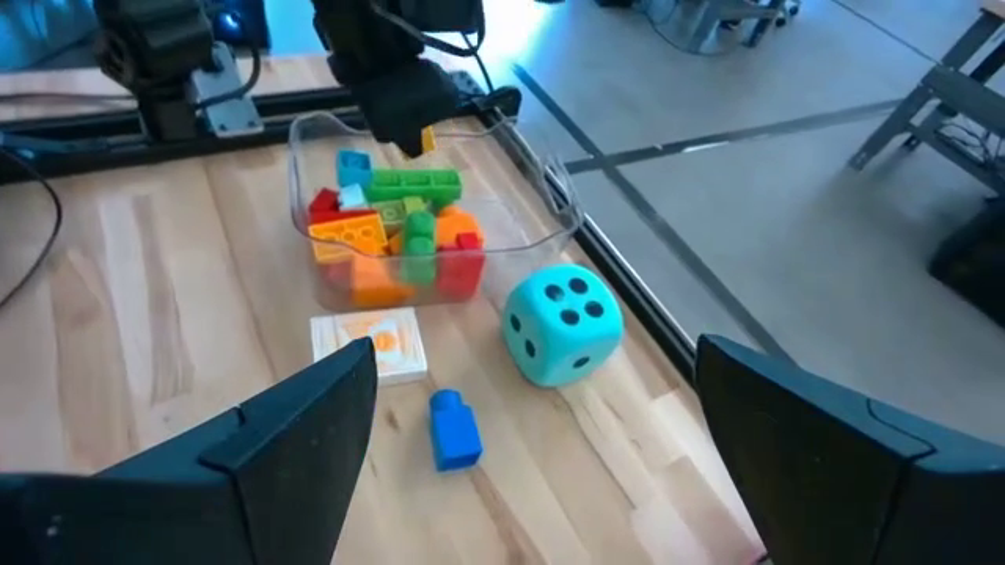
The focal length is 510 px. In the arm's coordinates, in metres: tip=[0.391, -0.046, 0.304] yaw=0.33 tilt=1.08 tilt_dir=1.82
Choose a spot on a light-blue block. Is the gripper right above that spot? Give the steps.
Light-blue block: at (562, 322)
Spot straight below the gripper: below the image
Gap right in the image ≈ 0.077 m
Gap up in the image ≈ 0.190 m
Image right, in the arm's axes = (cos(yaw), sin(yaw)) = (cos(0.33), sin(0.33)) = (0.946, 0.324)
Image up, in the arm's axes = (-sin(yaw), cos(yaw)) = (-0.324, 0.946)
Move = gap right × image right + gap up × image up = 0.077 × (0.946, 0.324) + 0.190 × (-0.324, 0.946) = (0.011, 0.205) m
Target = tip + move = (0.391, -0.046) + (0.011, 0.205) = (0.402, 0.159) m
Distance to move = √(0.011² + 0.205²) = 0.205 m
Lined up (within 0.02 m)? 0.205 ≥ 0.02, so no
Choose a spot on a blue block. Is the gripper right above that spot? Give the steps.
Blue block: at (456, 438)
Spot straight below the gripper: below the image
Gap right in the image ≈ -0.002 m
Gap up in the image ≈ 0.105 m
Image right, in the arm's axes = (cos(yaw), sin(yaw)) = (cos(0.33), sin(0.33)) = (0.946, 0.324)
Image up, in the arm's axes = (-sin(yaw), cos(yaw)) = (-0.324, 0.946)
Move = gap right × image right + gap up × image up = -0.002 × (0.946, 0.324) + 0.105 × (-0.324, 0.946) = (-0.036, 0.099) m
Target = tip + move = (0.391, -0.046) + (-0.036, 0.099) = (0.355, 0.053) m
Distance to move = √((-0.036)² + 0.099²) = 0.105 m
Lined up (within 0.02 m)? 0.105 ≥ 0.02, so no
